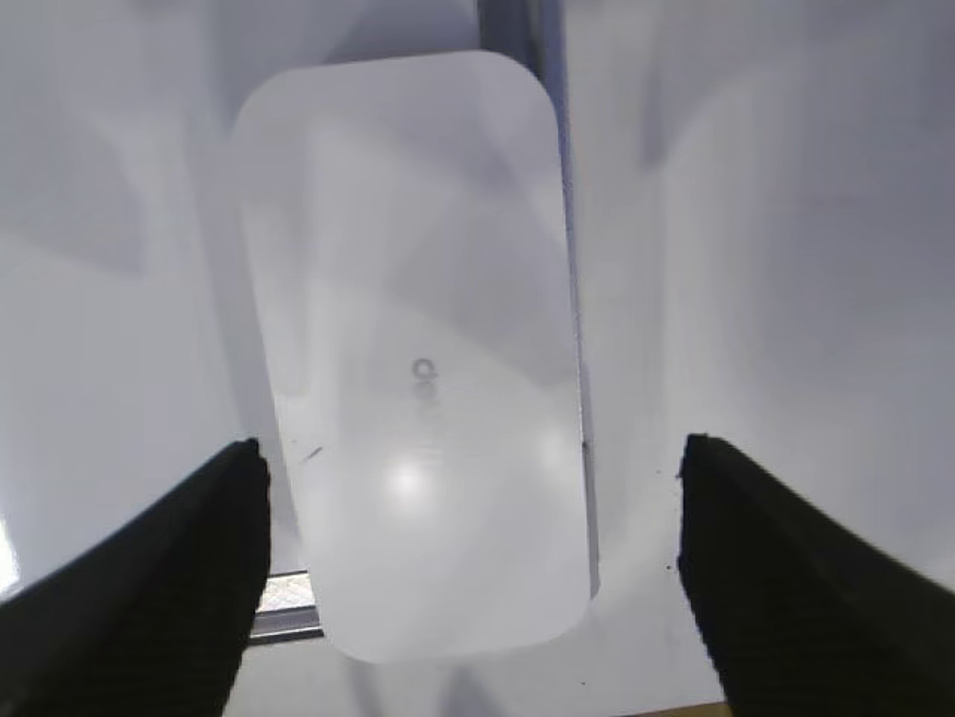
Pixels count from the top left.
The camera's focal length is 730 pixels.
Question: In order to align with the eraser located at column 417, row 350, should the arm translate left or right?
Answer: left

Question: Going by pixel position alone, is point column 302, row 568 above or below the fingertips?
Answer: below

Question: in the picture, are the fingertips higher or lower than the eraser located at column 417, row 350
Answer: lower

